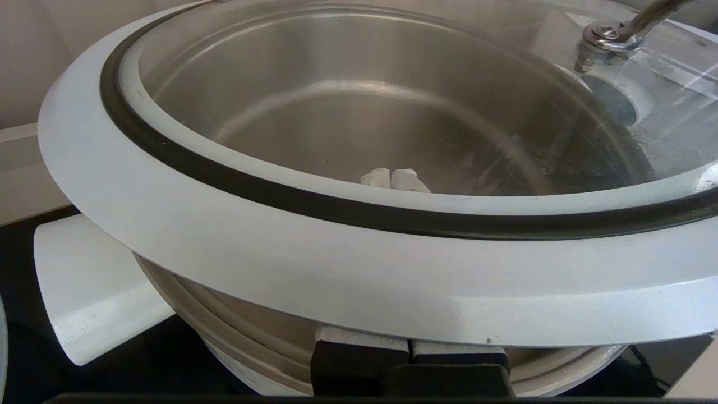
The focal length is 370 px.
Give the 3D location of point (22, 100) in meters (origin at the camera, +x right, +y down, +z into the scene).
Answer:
(-0.298, -0.094, 0.321)

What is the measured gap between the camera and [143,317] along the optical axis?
164 millimetres

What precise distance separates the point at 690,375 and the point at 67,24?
1.845 feet

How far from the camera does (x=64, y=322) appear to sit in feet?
0.492

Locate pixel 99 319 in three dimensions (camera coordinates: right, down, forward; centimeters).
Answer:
(-11.1, 4.8, 15.5)

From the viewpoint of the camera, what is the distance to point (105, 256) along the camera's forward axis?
0.165 m

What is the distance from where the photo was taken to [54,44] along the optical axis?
309 mm

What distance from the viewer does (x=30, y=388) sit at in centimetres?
20.3

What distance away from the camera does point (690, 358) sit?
0.275 meters

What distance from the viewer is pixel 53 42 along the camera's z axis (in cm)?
30.8

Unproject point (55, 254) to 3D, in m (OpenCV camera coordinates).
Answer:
(-0.134, 0.021, 0.160)

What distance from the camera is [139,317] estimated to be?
163 millimetres

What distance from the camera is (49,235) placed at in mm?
166
